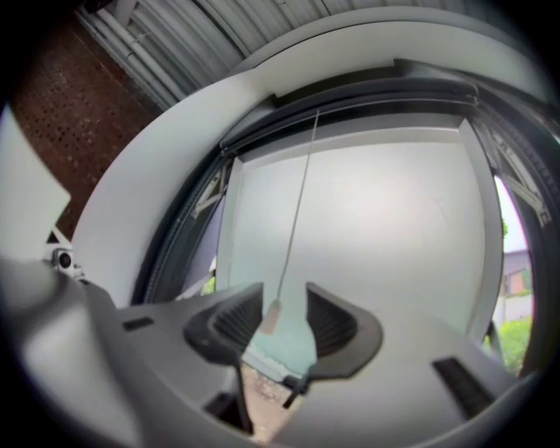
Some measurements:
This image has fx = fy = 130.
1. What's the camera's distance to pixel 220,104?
Around 49.1 centimeters
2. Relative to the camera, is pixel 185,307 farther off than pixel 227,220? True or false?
False
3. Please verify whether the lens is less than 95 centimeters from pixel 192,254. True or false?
True
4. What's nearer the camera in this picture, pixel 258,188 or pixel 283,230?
Pixel 283,230
